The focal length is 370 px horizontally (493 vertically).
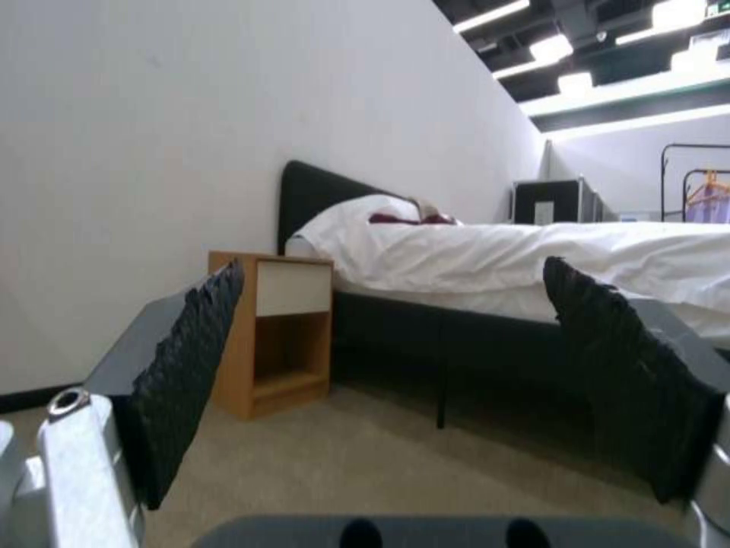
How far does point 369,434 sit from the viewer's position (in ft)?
4.08

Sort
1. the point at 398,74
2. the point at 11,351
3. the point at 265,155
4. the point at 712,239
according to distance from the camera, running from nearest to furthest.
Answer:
the point at 712,239, the point at 11,351, the point at 265,155, the point at 398,74

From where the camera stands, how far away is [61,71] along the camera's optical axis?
125.0 cm

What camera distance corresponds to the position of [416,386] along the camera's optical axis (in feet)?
5.92

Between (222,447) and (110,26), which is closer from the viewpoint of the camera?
(222,447)

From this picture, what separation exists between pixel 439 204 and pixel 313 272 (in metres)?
1.83

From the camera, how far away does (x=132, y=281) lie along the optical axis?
1.44 metres

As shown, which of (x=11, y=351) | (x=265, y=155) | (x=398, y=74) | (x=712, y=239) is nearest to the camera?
(x=712, y=239)

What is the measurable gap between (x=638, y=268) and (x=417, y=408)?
33.80 inches

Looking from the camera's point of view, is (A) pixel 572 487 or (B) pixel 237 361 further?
(B) pixel 237 361

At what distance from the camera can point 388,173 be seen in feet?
8.41

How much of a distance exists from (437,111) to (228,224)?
1.93 metres

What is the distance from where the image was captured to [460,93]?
10.684 feet

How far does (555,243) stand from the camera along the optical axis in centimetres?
107.3

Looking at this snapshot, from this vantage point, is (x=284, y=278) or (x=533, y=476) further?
(x=284, y=278)

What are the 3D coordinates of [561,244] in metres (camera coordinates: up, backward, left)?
(0.064, -1.060, -0.559)

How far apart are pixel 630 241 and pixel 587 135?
426.4cm

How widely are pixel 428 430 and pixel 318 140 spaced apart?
1353mm

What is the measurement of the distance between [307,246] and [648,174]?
4.24 m

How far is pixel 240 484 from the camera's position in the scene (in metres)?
0.91

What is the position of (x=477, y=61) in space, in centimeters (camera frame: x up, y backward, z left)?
(150.8, -349.2, -104.4)

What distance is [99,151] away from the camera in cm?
133.6

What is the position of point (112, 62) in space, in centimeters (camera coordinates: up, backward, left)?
(58.8, -136.0, 93.5)
